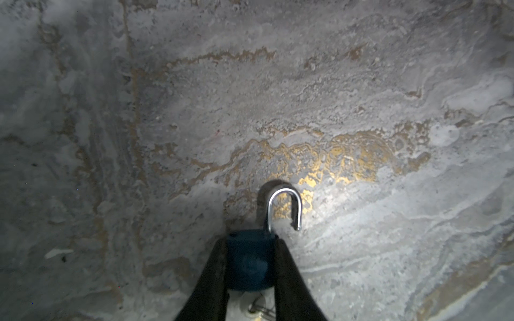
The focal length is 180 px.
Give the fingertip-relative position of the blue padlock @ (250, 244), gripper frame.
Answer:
0.000 m left; 0.013 m up; 0.005 m back.
